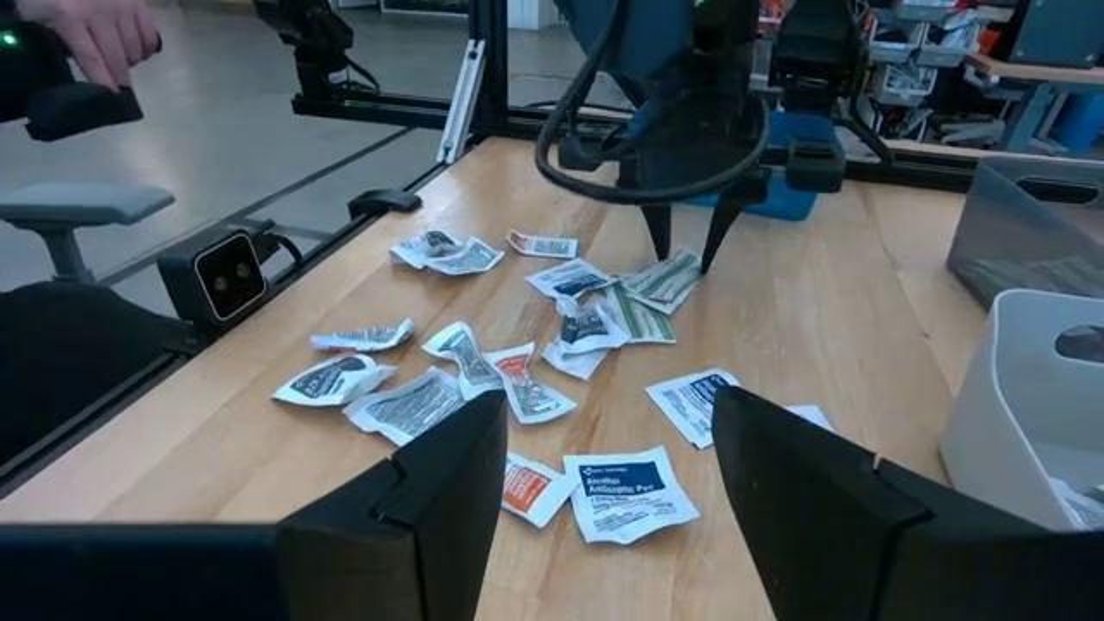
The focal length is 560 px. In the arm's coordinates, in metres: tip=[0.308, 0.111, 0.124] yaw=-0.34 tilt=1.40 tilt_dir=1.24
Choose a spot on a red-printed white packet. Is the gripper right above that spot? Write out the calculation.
Red-printed white packet: pixel (539, 489)
Spot straight below the gripper: below the picture
Offset right in the picture ≈ -0.018 m
Offset up in the picture ≈ 0.087 m
Picture right, in the arm's axes = (cos(yaw), sin(yaw)) = (cos(-0.34), sin(-0.34)) = (0.943, -0.333)
Picture up, in the arm's axes = (-sin(yaw), cos(yaw)) = (0.333, 0.943)
Move = offset right * picture right + offset up * picture up = -0.018 * (0.943, -0.333) + 0.087 * (0.333, 0.943) = (0.012, 0.088) m
New position = tip + move = (0.308, 0.111) + (0.012, 0.088) = (0.320, 0.199) m
Length of the move = sqrt(0.012^2 + 0.088^2) = 0.089 m
Lined up (within 0.02 m)? 0.089 >= 0.02, so no
